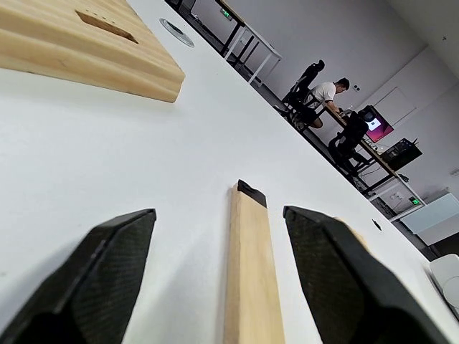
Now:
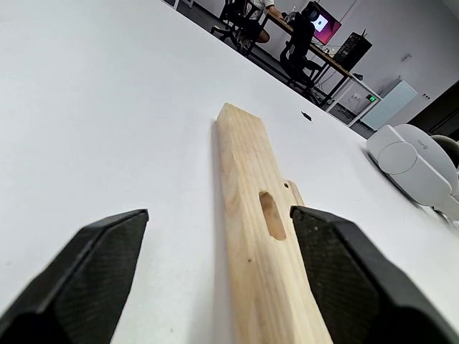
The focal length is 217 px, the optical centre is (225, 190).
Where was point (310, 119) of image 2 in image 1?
[379, 228]
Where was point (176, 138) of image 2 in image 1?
hidden
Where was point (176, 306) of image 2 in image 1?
out of view
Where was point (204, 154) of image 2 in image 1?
hidden
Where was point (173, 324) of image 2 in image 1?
out of view
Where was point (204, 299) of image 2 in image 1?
out of view
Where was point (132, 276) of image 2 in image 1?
on the gripper
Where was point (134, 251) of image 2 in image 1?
on the gripper
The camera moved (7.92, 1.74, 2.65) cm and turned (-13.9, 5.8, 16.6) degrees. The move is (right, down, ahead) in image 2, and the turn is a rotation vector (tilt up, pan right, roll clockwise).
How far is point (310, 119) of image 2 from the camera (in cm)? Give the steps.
In image 1: (379, 228)
Lens distortion: small
Without the rotation = (379, 228) rotated by (13.9, -5.8, -16.6) degrees = (346, 135)
Disparity in x = 346 - 310 = 36 px
Pixels from centre = 346 - 225 = 121 px
Depth = (focal length * move right - pixels from centre * move ahead) / disparity = (217 * 7.92 - 121 * 2.65) / 36 = (1718.64 - 320.65) / 36 = 1397.99 / 36 = 38.8 cm
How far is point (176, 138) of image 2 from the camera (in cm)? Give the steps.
In image 1: hidden, so can't triangulate
Depth by eye ~ 17.8 cm
